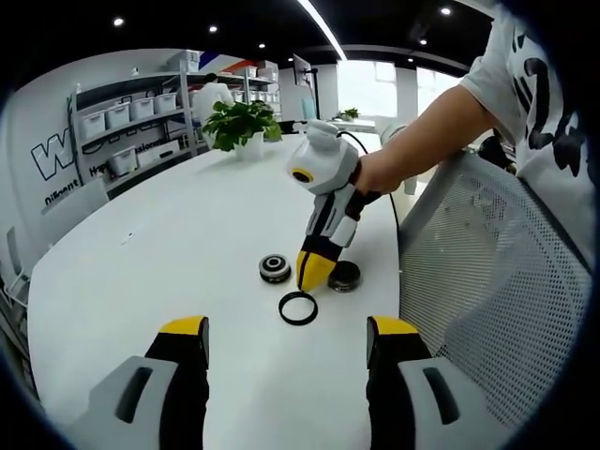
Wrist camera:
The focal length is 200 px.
measured depth of the potted plant at pixel column 239, row 122 - 742 millimeters
camera depth of the point at column 283, row 101 - 4934 millimeters
the potted plant at pixel column 239, row 122 / the point at column 186, row 98 distance - 1948 millimeters
the point at column 293, row 248 depth estimate - 318 millimeters
estimated depth of the point at column 194, row 161 - 1037 millimeters
